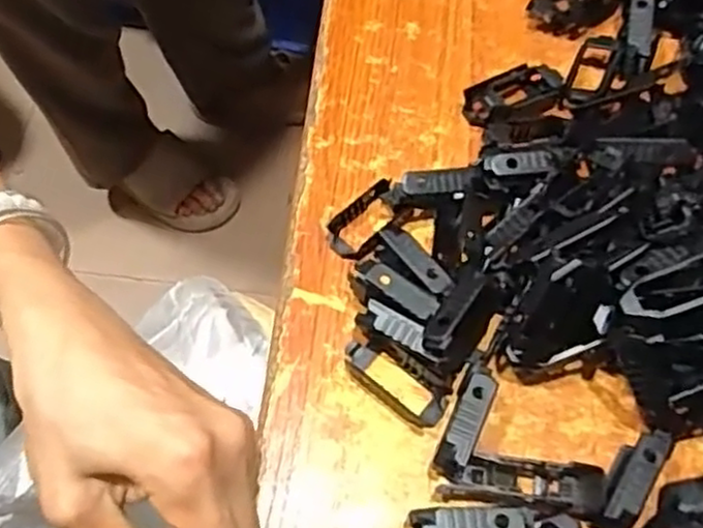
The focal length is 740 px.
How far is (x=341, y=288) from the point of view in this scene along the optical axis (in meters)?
0.37

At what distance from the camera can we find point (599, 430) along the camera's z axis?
0.34 meters

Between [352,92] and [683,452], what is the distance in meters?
0.25

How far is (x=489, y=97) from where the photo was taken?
1.355ft

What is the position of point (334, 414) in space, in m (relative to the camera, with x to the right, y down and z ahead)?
(-0.008, 0.069, 0.338)

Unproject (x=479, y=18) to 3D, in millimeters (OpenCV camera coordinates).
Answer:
(76, -148, 459)

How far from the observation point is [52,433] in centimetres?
22.6

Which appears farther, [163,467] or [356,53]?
[356,53]

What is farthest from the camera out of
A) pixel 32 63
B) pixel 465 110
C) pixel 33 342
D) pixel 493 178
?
pixel 32 63

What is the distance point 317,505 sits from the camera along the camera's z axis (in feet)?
1.05

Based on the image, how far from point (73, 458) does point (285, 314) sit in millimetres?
151

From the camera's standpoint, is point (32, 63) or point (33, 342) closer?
point (33, 342)

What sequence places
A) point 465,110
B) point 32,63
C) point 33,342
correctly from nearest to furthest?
point 33,342 < point 465,110 < point 32,63

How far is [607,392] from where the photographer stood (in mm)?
353

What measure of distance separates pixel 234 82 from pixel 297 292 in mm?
757

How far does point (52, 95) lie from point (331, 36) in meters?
0.47

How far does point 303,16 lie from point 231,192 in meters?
0.32

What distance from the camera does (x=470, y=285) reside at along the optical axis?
0.34m

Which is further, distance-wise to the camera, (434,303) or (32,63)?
(32,63)

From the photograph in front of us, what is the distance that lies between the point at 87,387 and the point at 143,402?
0.02 metres

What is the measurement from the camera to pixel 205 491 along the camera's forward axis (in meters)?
0.22

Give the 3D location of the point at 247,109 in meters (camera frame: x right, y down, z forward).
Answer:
(-0.157, -0.233, 1.102)

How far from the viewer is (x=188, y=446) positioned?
22.0 centimetres
